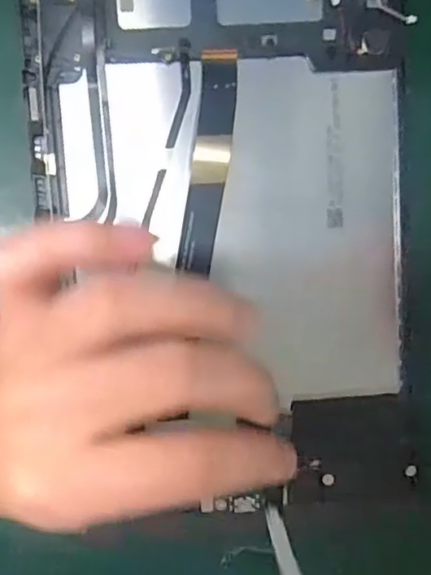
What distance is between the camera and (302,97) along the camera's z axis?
24.9 centimetres

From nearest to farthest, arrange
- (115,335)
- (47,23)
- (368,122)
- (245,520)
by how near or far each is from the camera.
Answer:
1. (115,335)
2. (47,23)
3. (368,122)
4. (245,520)

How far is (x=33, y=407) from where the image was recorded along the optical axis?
150mm

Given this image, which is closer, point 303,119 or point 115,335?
point 115,335

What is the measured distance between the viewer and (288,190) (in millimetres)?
250

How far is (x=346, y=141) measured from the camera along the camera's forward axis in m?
0.25

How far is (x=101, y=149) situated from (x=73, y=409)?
12.4cm

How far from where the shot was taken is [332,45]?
9.83 inches

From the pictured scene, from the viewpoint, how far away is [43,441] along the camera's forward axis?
148 mm

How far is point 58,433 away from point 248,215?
0.425 feet

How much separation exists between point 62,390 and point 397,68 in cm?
18.8

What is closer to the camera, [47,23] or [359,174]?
[47,23]

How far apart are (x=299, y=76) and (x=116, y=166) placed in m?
0.08

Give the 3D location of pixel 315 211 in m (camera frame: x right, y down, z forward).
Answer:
(0.040, -0.030, 0.251)

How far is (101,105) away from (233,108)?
52 mm

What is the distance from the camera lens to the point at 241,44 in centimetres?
24.3

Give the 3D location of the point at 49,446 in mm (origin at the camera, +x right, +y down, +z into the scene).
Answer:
(-43, 41, 148)

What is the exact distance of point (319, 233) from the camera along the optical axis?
251mm

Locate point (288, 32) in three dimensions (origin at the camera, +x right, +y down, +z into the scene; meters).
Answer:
(0.028, -0.099, 0.247)

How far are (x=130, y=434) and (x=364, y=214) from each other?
0.487ft

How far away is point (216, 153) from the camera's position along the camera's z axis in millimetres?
235

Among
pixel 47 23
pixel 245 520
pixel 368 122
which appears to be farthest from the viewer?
pixel 245 520
